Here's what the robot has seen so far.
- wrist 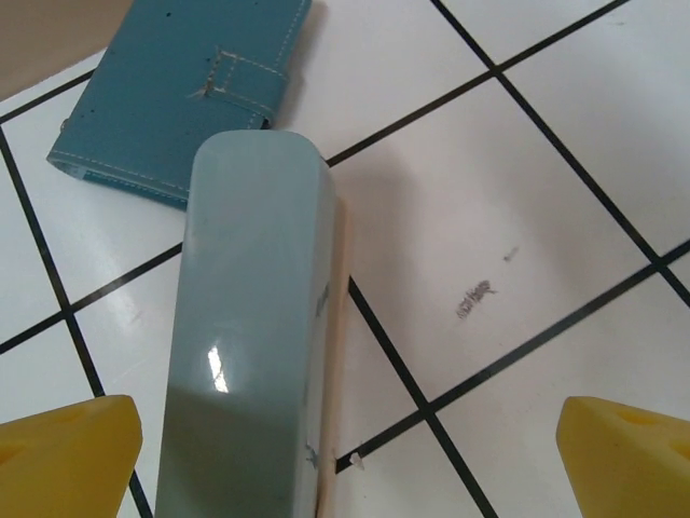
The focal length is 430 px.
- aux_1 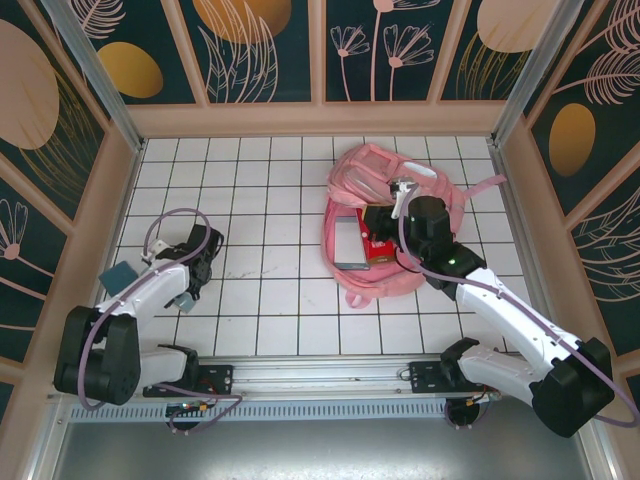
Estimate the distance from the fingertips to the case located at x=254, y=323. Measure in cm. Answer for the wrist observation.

Around 3.0 cm

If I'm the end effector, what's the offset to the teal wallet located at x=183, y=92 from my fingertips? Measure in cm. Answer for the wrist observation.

6.6 cm left, 5.8 cm up and 11.3 cm forward

